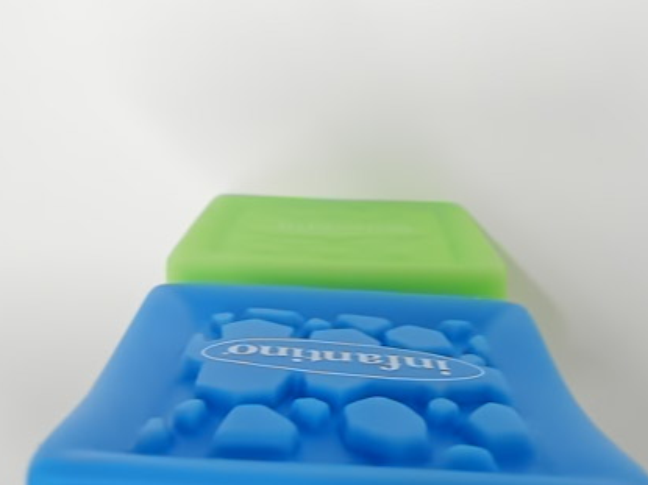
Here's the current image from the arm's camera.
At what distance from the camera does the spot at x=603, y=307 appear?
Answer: approximately 7.0 inches
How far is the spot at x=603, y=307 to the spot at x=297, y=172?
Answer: approximately 3.0 inches
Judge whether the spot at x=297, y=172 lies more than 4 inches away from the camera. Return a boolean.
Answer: true
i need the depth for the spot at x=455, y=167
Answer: approximately 6.7 inches
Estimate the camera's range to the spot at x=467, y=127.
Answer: approximately 6.6 inches
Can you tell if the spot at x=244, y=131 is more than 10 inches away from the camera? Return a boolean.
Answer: false
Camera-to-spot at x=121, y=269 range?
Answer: approximately 6.9 inches
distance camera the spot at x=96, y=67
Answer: approximately 6.6 inches
